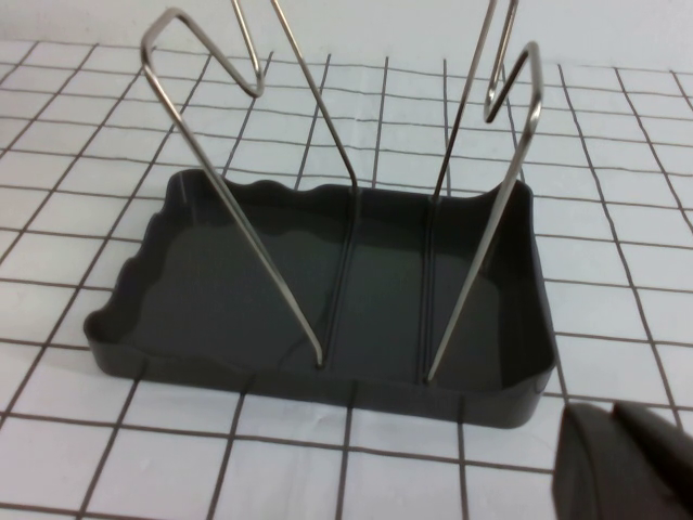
point <372, 475> observed depth	277 mm
true distance point <81, 345> to point <23, 99>	253 mm
viewer distance to point <81, 345>	317 mm
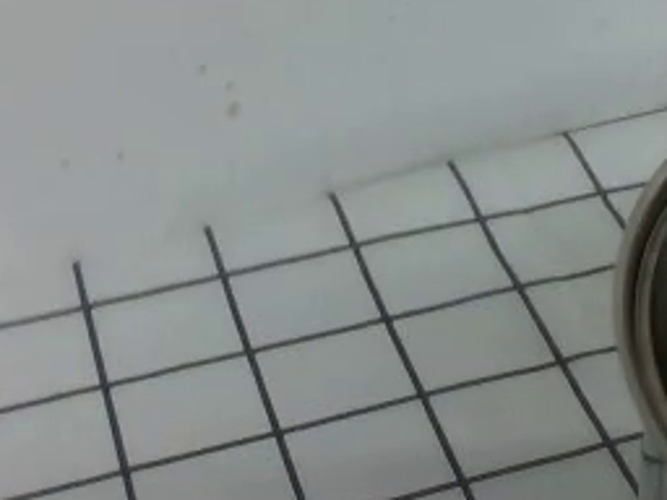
point <376, 201> observed depth	617 mm
true distance point <194, 204> to point <376, 201>	77 mm
viewer distance to point <433, 19>	572 mm
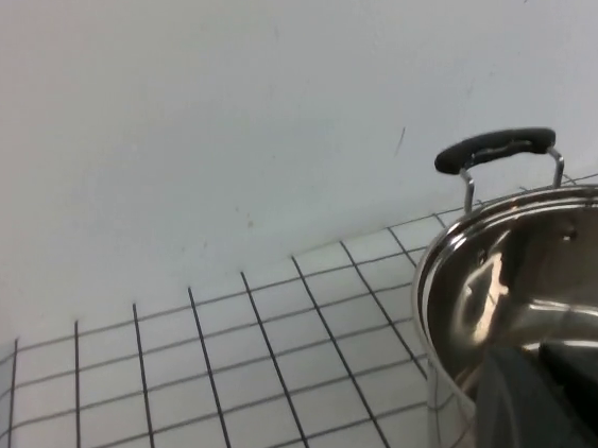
point <290, 399> observed depth	465 mm
true distance point <390, 144> to point <101, 145>	245 mm
viewer distance to point <390, 144>	565 mm
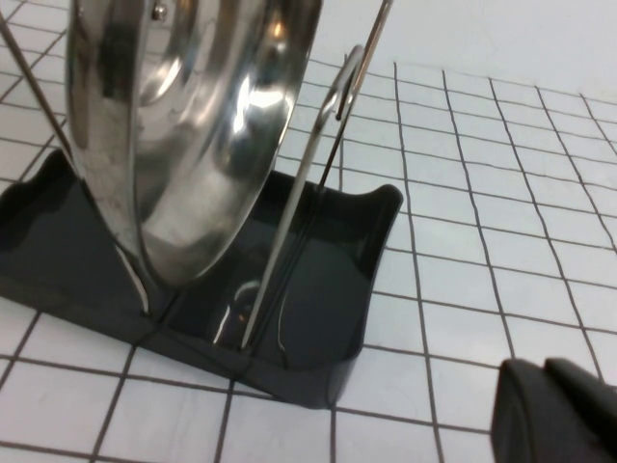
point <82, 218> observed depth	339 mm
true distance point <49, 88> to point <503, 288>	348 mm
viewer distance to point <503, 288>	372 mm
